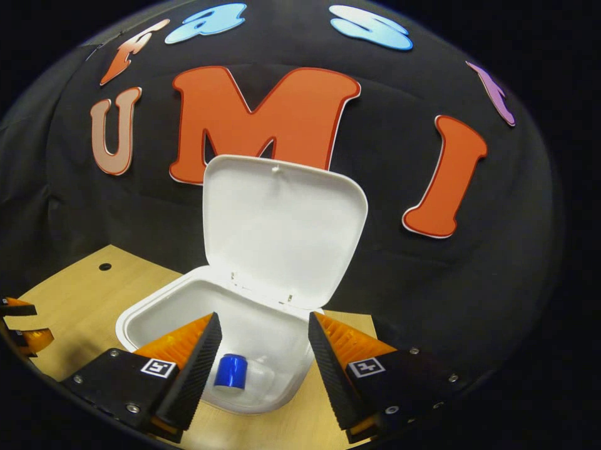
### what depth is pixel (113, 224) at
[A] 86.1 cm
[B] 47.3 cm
B

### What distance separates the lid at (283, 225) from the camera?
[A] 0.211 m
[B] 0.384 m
A

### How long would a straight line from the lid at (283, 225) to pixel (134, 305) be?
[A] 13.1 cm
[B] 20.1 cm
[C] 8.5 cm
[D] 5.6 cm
B

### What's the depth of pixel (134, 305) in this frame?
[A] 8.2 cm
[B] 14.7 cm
B

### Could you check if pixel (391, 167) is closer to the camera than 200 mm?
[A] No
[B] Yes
A

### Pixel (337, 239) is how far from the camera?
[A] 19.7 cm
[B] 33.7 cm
A

